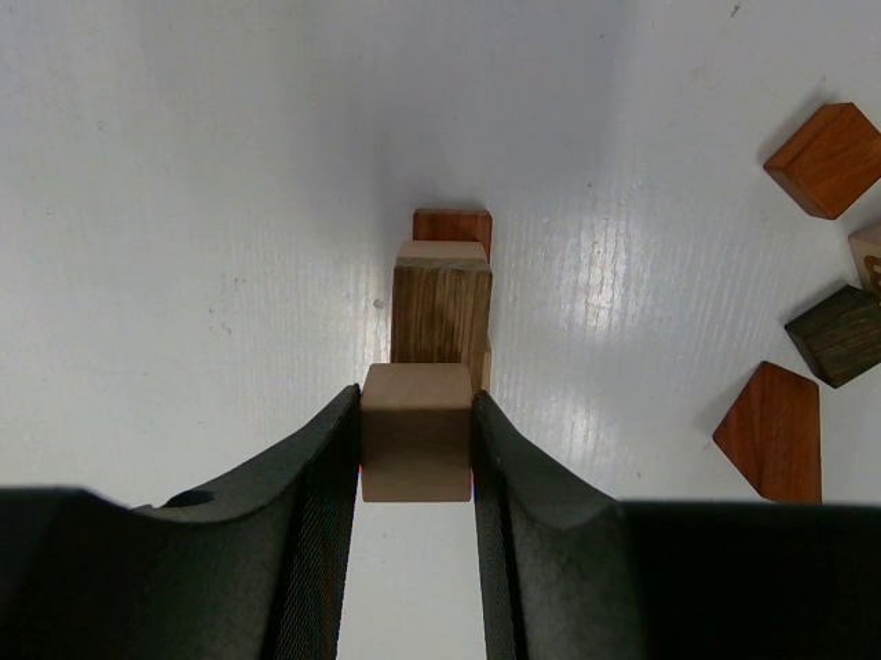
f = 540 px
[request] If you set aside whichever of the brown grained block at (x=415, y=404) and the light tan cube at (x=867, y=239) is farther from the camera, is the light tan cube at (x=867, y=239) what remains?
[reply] no
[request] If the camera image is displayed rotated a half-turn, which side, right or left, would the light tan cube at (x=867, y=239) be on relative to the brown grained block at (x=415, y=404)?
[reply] left
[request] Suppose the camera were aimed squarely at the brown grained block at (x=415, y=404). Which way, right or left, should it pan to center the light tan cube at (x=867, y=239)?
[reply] right
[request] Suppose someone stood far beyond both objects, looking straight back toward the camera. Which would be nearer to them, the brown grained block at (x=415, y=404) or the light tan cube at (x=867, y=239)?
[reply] the light tan cube
